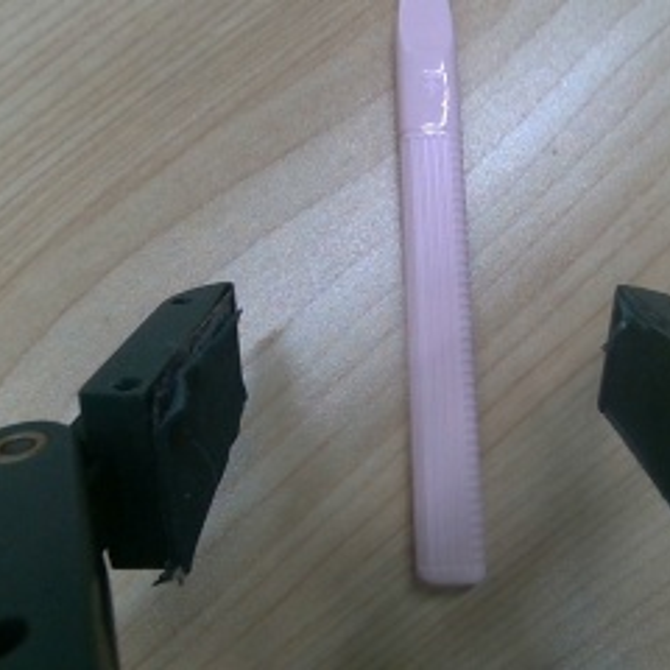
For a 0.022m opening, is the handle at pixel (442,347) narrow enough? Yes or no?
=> Yes
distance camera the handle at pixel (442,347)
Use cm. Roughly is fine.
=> Roughly 11cm
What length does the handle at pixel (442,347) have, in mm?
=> Roughly 85mm
